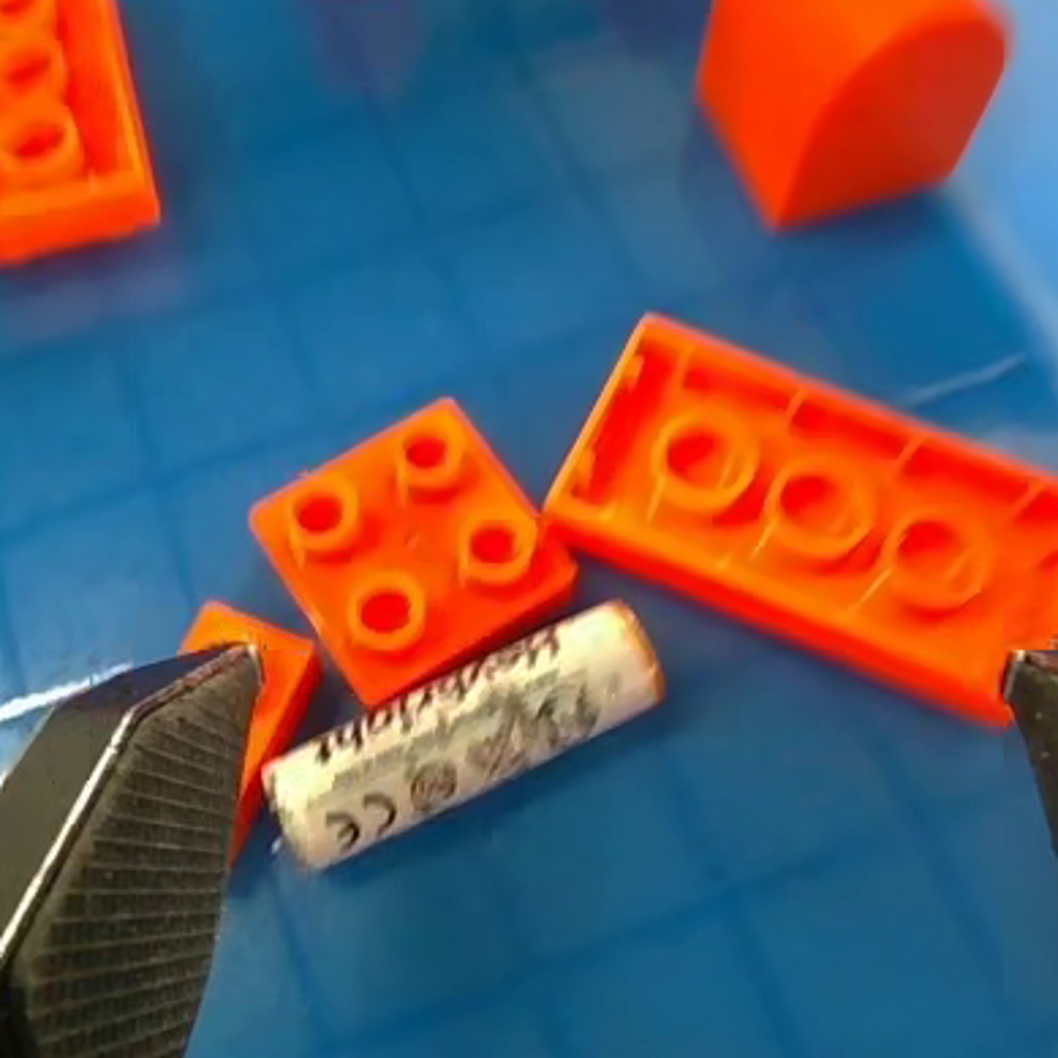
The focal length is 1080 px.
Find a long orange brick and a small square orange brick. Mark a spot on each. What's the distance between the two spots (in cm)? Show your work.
Long orange brick: pixel (830, 548), depth ≈ 13.3 cm
Small square orange brick: pixel (412, 553), depth ≈ 13.7 cm
Gap in the image plane ≈ 5.2 cm
Depth gap = 13.7 - 13.3 = 0.4 cm
Distance = √(gap in the image plane² + depth gap²) = √(5.2² + 0.4²) = 5.2 cm
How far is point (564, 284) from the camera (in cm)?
15.4
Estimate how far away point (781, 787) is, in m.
0.129
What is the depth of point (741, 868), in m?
0.126
